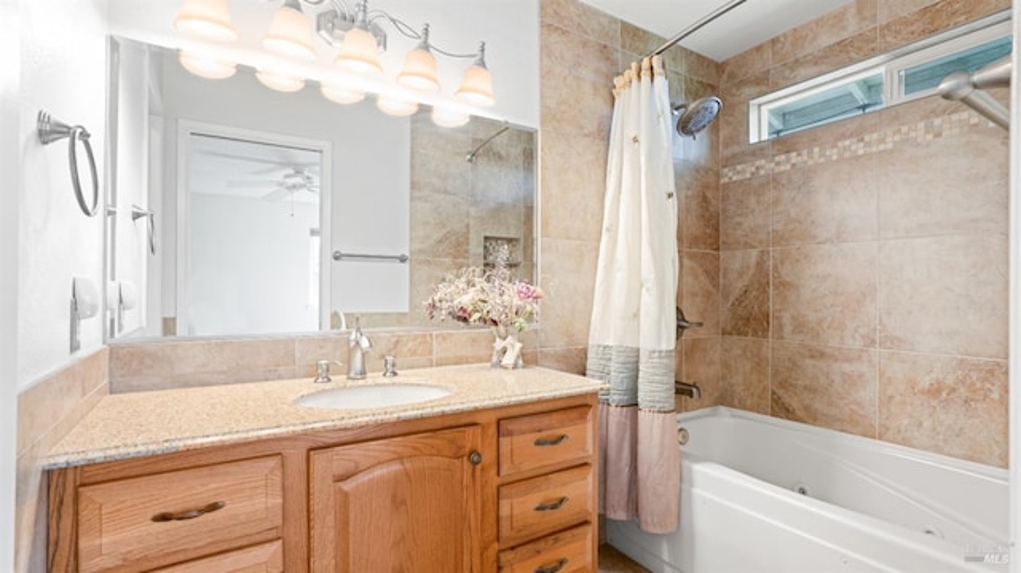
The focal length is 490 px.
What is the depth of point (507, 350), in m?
1.899
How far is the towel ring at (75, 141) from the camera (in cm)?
90.5
